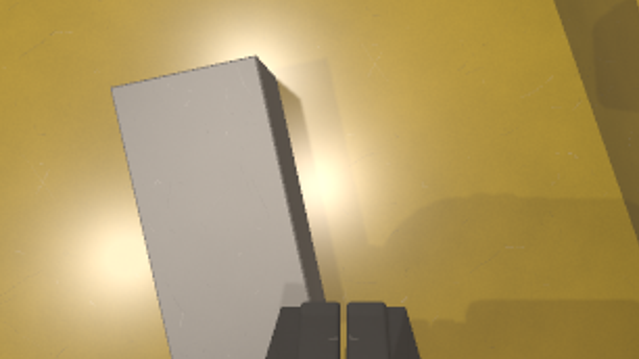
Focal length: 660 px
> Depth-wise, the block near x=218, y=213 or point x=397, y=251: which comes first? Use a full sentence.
Comparing the block near x=218, y=213 with point x=397, y=251, the nearer to the camera is the block near x=218, y=213.
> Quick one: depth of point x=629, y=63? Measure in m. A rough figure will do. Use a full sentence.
Along the camera's viewing axis, point x=629, y=63 is 0.17m out.
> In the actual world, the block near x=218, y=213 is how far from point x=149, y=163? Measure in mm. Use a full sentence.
Measured in 3D, the distance from the block near x=218, y=213 to point x=149, y=163 is 22mm.
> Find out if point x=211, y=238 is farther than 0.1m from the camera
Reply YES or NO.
YES.
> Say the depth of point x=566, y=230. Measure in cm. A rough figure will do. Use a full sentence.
Measured from the camera, point x=566, y=230 is 21cm away.
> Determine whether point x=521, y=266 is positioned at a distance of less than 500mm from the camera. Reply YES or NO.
YES.
